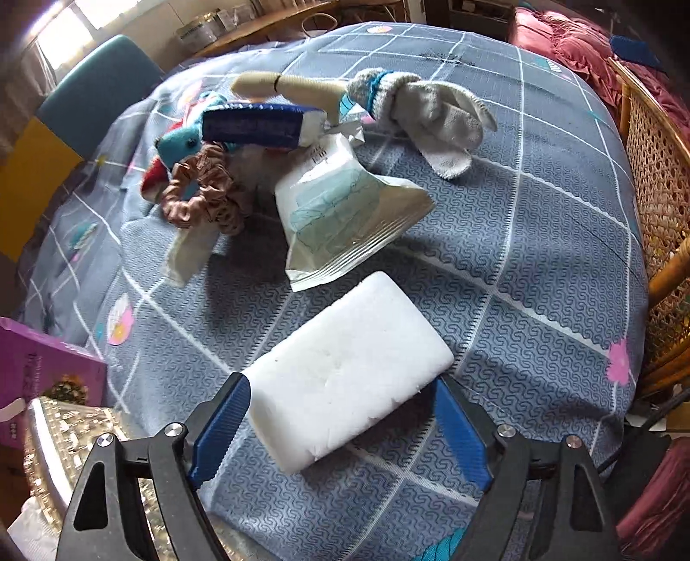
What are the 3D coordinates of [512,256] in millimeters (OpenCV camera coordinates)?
(94, -24, 119)

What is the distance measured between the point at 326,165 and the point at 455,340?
0.10 metres

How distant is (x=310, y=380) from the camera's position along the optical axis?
0.11 m

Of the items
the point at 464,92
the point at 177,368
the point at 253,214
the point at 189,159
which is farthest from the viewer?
the point at 253,214

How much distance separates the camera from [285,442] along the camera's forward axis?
0.10 meters

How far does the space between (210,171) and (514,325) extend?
17.9 centimetres

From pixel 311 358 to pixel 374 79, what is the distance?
16.5 centimetres

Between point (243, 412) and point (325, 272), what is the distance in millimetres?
70

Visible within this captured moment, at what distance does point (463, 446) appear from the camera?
0.235ft

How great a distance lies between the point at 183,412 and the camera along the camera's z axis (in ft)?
0.44

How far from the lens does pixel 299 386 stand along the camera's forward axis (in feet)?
0.35

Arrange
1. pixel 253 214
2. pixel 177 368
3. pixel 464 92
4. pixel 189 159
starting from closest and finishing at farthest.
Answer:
pixel 464 92, pixel 189 159, pixel 177 368, pixel 253 214

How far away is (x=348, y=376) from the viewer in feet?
0.34

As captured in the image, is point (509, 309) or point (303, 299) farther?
point (303, 299)

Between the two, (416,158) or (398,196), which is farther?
(416,158)

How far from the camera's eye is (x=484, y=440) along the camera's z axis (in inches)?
2.48

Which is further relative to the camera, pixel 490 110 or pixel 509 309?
pixel 490 110

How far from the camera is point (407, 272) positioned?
13.1 cm

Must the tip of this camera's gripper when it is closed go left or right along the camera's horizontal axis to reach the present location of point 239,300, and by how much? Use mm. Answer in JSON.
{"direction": "left", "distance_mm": 59}

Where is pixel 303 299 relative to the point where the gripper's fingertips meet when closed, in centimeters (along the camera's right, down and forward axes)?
(-1.9, -3.6, 0.9)

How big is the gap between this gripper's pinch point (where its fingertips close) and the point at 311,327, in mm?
31

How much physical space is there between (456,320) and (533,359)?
0.05 meters

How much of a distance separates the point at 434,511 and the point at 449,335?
3.45 inches

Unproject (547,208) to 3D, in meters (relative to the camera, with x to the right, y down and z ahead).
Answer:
(0.131, -0.058, 0.121)

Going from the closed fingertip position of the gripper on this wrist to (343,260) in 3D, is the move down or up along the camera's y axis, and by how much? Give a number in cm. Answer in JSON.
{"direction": "up", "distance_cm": 5.3}

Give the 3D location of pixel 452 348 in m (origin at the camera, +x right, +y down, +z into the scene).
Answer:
(0.053, 0.022, 0.114)

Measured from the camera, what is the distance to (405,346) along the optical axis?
10.5 centimetres
